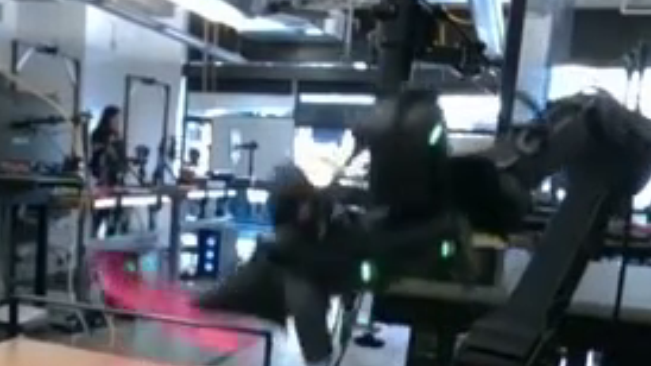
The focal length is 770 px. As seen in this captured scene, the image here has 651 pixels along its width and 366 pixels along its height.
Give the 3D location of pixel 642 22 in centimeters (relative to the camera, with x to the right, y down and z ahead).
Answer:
(187.9, -94.2, 514.5)

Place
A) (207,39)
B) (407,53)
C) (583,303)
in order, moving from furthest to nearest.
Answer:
1. (207,39)
2. (407,53)
3. (583,303)

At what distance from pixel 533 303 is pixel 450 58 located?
2.194 ft

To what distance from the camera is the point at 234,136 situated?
16.095ft

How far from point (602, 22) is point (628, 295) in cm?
443.3

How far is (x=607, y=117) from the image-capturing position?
74.0cm

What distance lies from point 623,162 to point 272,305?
0.376 metres

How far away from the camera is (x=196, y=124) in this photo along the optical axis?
489.5 cm

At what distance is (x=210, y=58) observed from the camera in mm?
4990

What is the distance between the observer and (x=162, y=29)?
5.007 meters

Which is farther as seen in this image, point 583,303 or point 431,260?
point 583,303

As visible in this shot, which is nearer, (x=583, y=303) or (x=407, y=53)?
(x=583, y=303)

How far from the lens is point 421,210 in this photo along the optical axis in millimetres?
564

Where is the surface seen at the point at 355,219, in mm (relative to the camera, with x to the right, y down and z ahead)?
(19, 27, 559)

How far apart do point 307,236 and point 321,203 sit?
2.6 cm

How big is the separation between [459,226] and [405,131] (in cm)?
8.7

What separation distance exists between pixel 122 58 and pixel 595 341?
4.541 m

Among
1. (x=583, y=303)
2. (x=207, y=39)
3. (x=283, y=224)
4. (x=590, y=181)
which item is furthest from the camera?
(x=207, y=39)

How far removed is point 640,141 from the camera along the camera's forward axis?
2.468 feet

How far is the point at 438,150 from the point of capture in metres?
0.562

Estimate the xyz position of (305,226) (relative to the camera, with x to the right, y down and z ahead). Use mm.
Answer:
(-16, 32, 551)

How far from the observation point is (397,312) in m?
1.055
